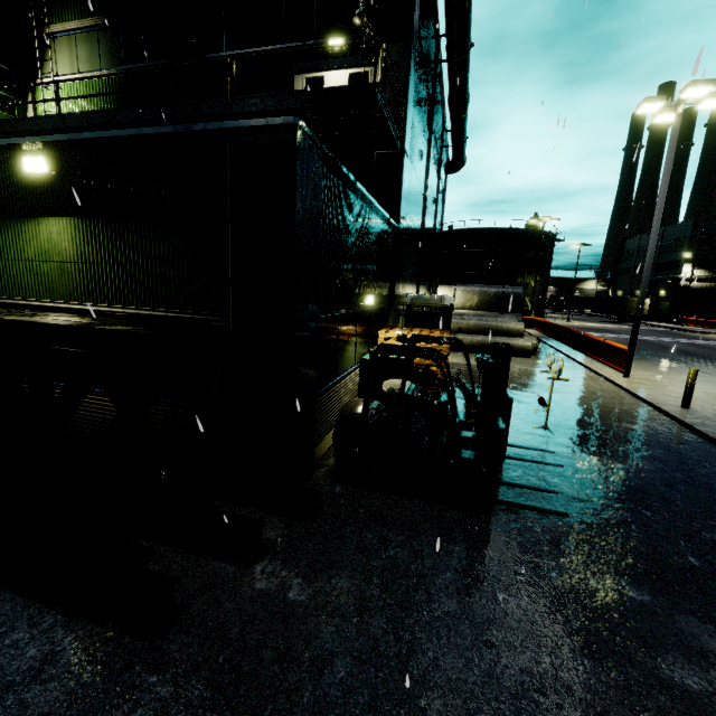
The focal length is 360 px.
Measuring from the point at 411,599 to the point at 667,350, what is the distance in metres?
30.1

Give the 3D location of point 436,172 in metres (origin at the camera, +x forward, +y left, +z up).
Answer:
(25.92, -5.71, 13.41)

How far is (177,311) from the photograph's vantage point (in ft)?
18.4

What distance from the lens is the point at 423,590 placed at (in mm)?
3830

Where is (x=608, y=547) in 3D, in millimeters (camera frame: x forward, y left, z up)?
(4633, -3236, -2454)

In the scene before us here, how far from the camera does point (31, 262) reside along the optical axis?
623 cm

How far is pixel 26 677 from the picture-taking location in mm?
2818

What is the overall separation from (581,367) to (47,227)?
62.5 feet

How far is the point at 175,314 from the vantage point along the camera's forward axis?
5.62 m

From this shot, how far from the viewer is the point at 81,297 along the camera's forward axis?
19.9 feet

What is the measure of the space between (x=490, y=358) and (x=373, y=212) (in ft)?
18.7

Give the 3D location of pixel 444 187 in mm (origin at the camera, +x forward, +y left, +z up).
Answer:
(33281, -8060, 15861)

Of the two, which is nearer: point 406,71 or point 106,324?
point 106,324

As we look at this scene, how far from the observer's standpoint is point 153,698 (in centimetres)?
272

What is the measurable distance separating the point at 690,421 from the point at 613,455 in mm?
3978

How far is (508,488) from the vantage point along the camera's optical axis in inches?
233

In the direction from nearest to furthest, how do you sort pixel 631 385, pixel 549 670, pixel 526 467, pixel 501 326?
pixel 549 670 < pixel 526 467 < pixel 631 385 < pixel 501 326

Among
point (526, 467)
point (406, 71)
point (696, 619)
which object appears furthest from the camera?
point (406, 71)

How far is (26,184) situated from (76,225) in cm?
120

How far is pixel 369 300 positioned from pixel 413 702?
24.1ft

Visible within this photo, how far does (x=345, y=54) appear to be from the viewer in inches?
460

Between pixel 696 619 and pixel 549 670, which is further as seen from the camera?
pixel 696 619
